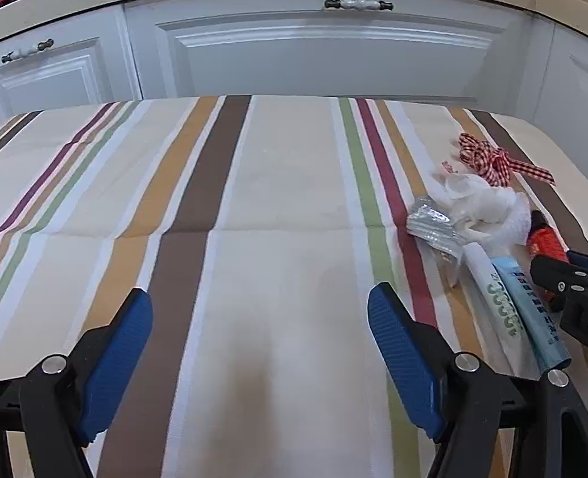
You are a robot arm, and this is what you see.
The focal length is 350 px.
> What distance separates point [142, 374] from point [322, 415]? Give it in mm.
about 85 mm
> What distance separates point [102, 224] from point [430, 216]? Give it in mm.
about 220 mm
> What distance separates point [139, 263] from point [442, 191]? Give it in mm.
about 218 mm
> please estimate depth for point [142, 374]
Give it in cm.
about 14.8 cm
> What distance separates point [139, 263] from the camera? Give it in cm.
about 19.5 cm
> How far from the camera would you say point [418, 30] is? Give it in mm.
about 522 mm
